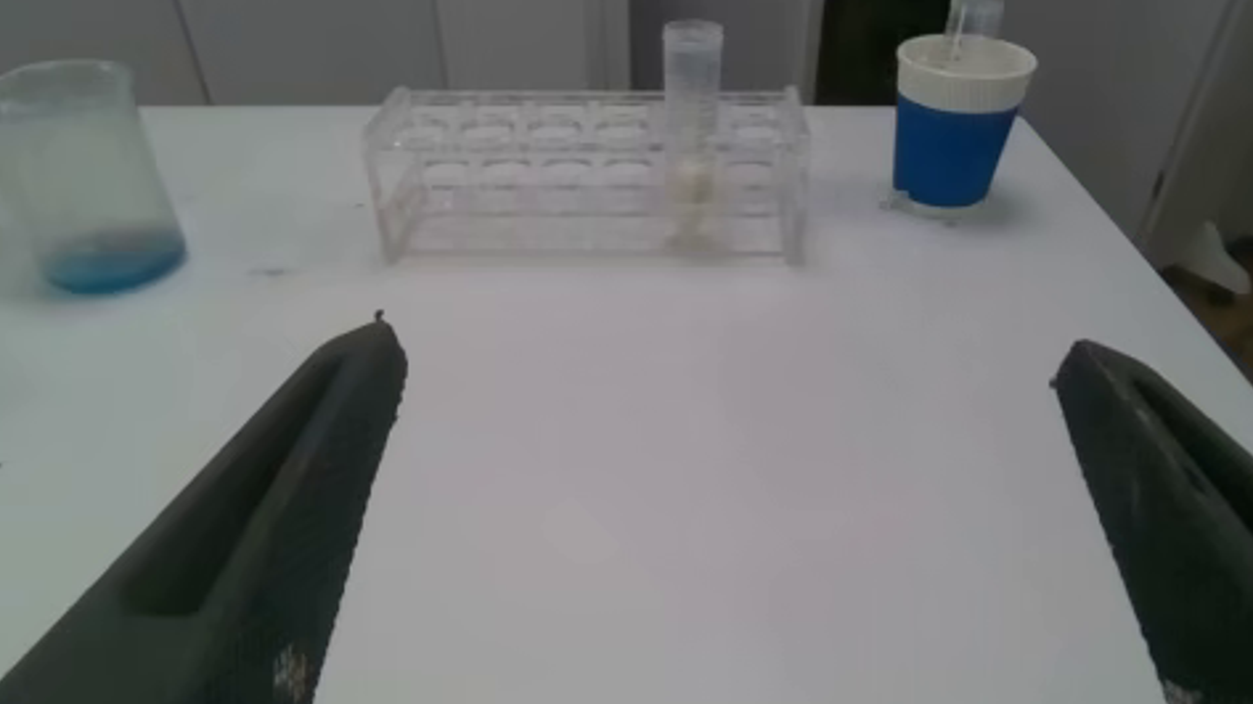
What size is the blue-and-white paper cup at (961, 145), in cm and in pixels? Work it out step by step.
Real span ≈ 9.9 cm
Edge pixels: (959, 209), (967, 37)
Span in the image = sqrt((967 - 959)^2 + (209 - 37)^2) = 172 px
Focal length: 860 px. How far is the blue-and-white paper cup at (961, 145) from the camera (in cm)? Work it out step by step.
Distance = focal length * real span / span in the image = 860 * 9.9 / 172 = 49.5 cm
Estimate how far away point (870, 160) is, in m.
0.591
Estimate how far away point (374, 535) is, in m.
0.328
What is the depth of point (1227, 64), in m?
1.407
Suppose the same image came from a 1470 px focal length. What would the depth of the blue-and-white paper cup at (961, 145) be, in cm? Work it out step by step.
Distance = focal length * real span / span in the image = 1470 * 9.9 / 172 = 84.6 cm
